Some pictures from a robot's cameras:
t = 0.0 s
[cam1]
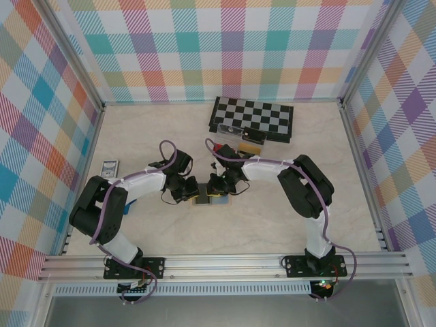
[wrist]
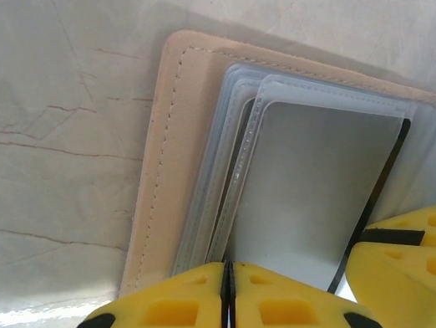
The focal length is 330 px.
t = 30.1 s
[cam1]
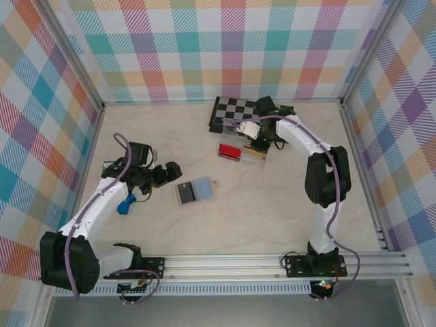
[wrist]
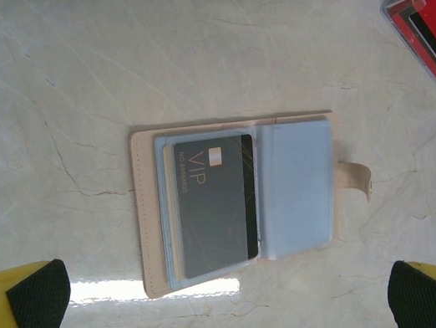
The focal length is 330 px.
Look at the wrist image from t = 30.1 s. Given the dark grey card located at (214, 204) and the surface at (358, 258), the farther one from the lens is the surface at (358, 258).
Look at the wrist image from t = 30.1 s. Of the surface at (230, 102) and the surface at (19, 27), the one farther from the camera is the surface at (230, 102).
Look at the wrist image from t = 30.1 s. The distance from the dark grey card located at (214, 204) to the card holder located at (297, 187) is sixty-seven millimetres.
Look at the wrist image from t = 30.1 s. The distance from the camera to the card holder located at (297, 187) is two hundred thirty-seven millimetres.
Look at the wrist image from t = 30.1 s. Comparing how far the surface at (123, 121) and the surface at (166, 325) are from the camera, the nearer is the surface at (123, 121).
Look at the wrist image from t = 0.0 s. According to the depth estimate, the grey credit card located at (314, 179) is one hundred two millimetres from the camera.
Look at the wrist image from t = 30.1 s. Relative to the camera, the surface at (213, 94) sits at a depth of two hundred eight millimetres.
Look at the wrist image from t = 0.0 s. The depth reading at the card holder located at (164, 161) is eighty-three millimetres.
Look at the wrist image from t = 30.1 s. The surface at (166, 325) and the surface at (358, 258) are one hundred seventy-nine millimetres apart.
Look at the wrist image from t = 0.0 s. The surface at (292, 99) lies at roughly eighty-seven millimetres from the camera.
